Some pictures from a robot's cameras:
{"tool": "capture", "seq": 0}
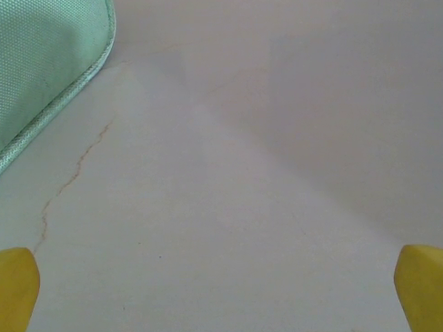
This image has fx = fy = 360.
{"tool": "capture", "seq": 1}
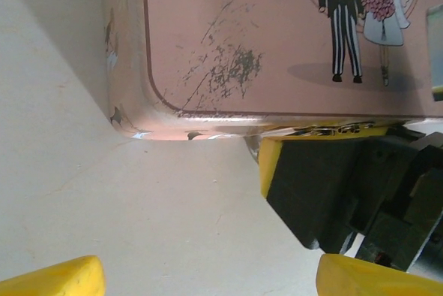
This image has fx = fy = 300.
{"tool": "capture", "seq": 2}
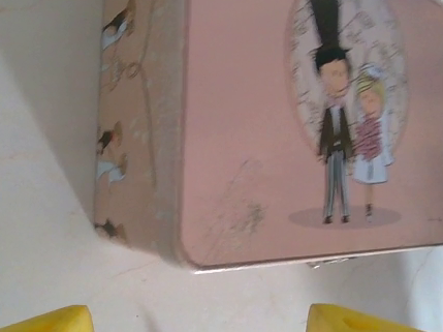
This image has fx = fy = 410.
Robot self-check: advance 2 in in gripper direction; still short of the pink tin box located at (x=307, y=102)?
yep
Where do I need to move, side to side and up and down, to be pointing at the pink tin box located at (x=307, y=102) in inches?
right by 2.2, up by 0.6
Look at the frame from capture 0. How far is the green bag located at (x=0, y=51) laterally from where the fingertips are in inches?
left by 4.8
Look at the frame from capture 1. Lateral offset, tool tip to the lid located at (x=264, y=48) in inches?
right by 0.9
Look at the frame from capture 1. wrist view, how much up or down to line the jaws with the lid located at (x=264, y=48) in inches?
up by 2.4
